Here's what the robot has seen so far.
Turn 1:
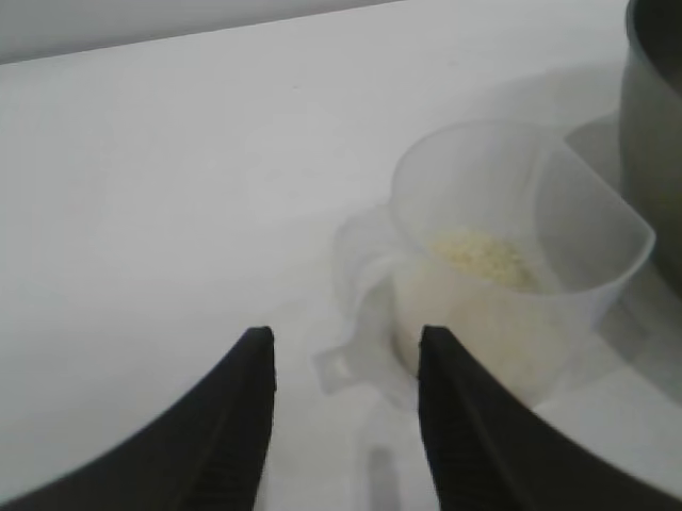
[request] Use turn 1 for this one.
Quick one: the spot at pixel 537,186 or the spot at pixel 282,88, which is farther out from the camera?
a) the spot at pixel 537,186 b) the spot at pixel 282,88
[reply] b
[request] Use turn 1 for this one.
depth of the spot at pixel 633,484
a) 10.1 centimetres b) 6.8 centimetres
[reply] b
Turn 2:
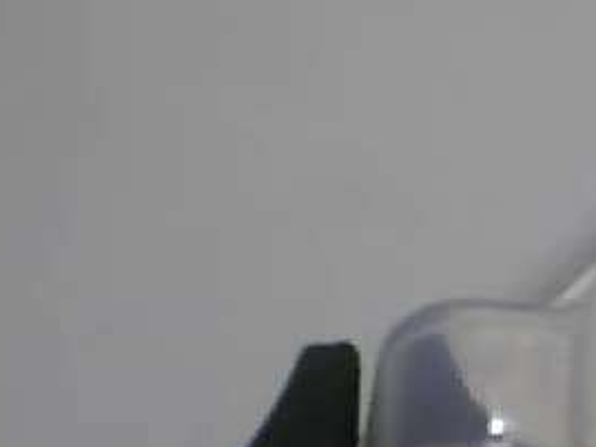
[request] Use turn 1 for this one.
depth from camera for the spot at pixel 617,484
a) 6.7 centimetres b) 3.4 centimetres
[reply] a
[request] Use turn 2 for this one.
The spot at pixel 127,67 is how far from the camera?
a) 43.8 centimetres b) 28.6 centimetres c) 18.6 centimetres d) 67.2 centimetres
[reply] a
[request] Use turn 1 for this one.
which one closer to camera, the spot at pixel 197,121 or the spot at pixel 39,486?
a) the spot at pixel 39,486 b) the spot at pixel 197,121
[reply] a
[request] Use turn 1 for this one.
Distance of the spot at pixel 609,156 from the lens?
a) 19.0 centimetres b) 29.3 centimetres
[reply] b
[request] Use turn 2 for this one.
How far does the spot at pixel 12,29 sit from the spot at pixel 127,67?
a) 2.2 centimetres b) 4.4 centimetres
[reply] b
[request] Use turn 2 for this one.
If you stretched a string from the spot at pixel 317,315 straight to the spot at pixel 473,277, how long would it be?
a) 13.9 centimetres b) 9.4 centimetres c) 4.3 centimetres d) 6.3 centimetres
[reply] d
